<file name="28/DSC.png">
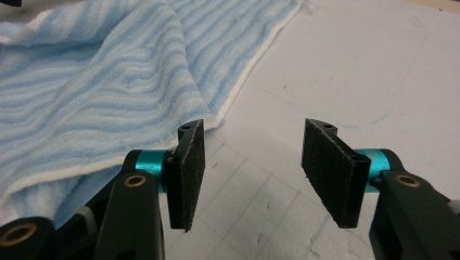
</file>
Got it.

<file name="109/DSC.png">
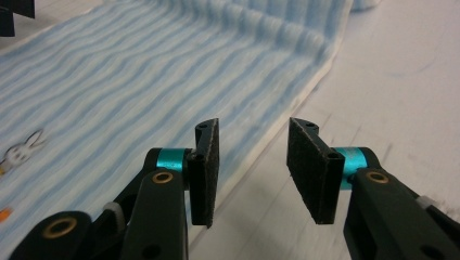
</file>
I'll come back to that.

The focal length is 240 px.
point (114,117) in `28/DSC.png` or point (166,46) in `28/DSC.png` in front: point (114,117) in `28/DSC.png`
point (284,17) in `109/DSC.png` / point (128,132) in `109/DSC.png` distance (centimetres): 17.4
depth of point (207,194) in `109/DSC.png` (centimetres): 7.5
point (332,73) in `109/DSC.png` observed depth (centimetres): 18.2
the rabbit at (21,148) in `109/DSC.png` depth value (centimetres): 16.1
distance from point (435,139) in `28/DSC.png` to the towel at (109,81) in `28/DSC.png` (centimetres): 25.5
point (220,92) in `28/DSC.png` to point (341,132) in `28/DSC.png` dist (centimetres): 9.6
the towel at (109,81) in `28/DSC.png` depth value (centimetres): 20.9
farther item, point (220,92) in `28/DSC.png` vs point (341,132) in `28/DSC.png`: point (220,92) in `28/DSC.png`
